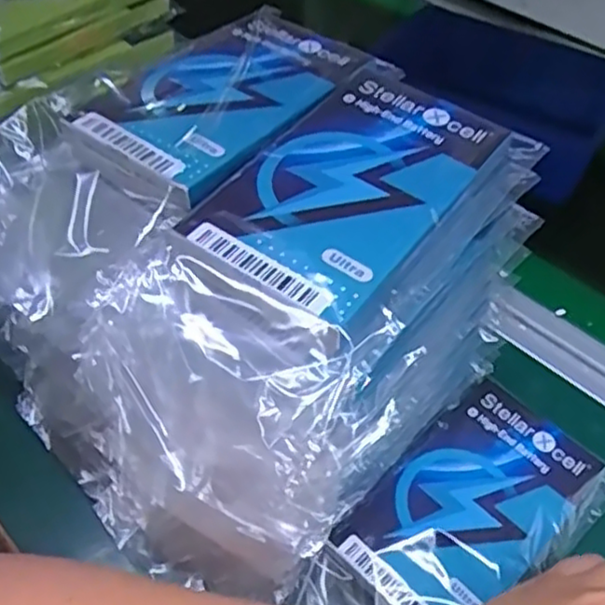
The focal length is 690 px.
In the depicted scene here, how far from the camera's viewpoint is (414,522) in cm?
33.0

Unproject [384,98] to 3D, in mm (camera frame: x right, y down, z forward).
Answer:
(36, -90, 310)

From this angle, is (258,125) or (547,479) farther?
(547,479)

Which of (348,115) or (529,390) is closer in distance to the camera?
(348,115)

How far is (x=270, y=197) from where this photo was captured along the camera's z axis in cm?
26.7

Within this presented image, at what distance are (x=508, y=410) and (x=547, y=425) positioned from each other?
0.071 ft

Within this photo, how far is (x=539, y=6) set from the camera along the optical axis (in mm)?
355

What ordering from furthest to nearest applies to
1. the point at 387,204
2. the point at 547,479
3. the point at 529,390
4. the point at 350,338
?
1. the point at 529,390
2. the point at 547,479
3. the point at 387,204
4. the point at 350,338

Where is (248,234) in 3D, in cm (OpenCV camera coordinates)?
(-2.0, -2.5, 25.5)

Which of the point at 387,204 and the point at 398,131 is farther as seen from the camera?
the point at 398,131

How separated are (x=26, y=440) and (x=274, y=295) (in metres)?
0.39

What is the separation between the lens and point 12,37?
0.39 m

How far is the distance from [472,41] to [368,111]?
0.33 metres

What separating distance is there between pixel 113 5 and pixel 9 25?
3.08 inches

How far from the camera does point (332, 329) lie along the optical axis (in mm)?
232

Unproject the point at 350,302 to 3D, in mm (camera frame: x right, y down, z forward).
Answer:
(17, 0, 239)

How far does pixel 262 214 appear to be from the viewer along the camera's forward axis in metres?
0.26

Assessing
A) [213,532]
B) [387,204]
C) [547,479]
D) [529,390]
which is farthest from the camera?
[529,390]

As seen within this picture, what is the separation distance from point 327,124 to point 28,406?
22.7 cm

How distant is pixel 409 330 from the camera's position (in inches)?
11.09

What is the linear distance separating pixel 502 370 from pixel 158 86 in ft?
0.83

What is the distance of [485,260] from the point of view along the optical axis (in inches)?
12.39

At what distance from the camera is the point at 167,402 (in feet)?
0.91
